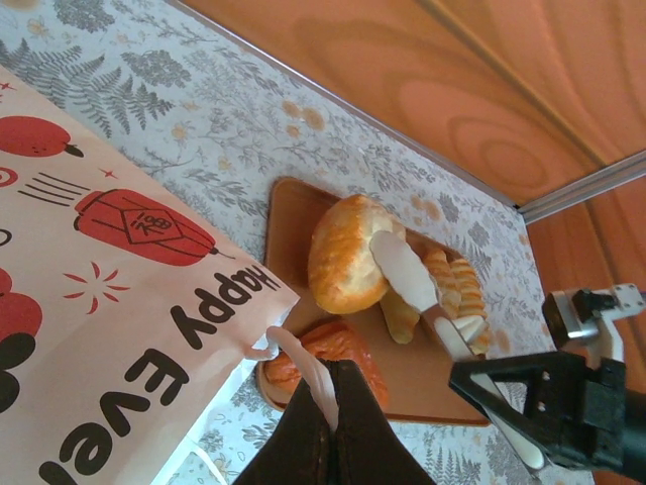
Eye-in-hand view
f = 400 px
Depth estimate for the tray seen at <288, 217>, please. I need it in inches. About 18.5 in
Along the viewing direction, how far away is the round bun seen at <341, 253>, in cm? About 36.9 cm
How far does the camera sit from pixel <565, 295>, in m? About 0.308 m
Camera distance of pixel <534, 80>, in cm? About 65.3 cm
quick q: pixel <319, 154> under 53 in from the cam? Yes
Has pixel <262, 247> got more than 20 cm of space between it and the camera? Yes
